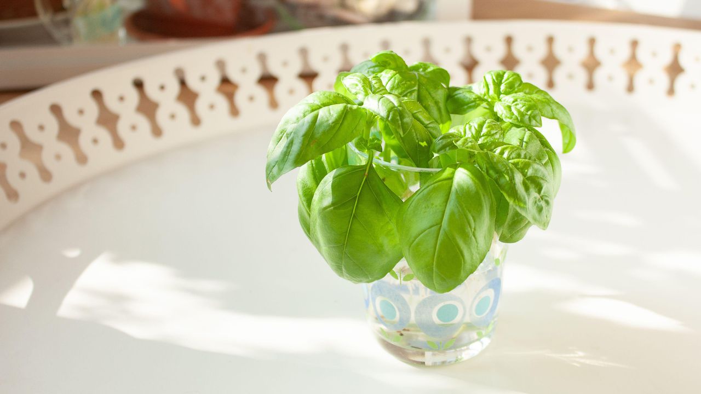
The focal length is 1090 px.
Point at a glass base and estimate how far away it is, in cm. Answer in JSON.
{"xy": [436, 354], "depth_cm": 63.7}
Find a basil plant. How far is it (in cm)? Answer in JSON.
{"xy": [419, 137], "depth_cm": 55.9}
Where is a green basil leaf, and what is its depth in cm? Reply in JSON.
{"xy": [448, 226], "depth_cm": 54.2}
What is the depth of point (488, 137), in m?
0.575
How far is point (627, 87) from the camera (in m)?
0.923
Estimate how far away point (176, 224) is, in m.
0.794
